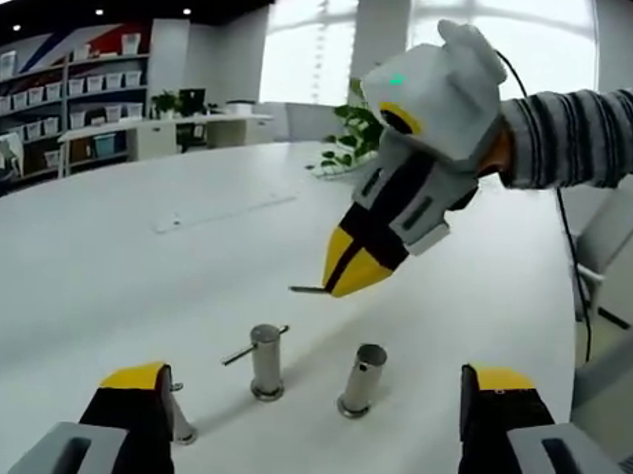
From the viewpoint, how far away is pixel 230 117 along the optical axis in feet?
9.215

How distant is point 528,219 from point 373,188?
0.807 meters

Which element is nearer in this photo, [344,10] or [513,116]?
[513,116]

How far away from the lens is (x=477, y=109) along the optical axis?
0.128m

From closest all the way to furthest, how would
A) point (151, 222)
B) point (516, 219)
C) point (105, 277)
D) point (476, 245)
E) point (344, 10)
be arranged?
point (105, 277), point (151, 222), point (476, 245), point (516, 219), point (344, 10)

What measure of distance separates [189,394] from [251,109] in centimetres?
357.8

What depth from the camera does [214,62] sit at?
173.10 inches

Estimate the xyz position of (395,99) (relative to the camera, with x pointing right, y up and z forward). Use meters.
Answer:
(0.041, 0.071, 0.137)

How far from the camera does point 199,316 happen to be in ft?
0.895

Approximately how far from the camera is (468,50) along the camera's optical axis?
106mm

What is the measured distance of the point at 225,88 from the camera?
14.686 ft

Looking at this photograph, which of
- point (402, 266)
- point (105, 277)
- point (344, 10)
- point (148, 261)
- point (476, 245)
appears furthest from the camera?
point (344, 10)

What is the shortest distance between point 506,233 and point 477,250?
0.183m

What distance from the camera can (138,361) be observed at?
0.672 feet

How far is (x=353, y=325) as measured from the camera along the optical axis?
28.7cm

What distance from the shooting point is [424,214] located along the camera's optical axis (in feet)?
0.592

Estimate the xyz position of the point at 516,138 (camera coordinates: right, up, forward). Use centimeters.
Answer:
(13.4, 6.6, 15.5)

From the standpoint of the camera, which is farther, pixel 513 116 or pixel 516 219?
pixel 516 219

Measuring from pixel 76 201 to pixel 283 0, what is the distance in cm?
435.1

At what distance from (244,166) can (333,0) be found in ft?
10.757

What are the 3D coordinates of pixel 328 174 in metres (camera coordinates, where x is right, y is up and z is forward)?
(0.036, 0.181, 0.832)

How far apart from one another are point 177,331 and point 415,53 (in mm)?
294

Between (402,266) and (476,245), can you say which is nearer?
(402,266)
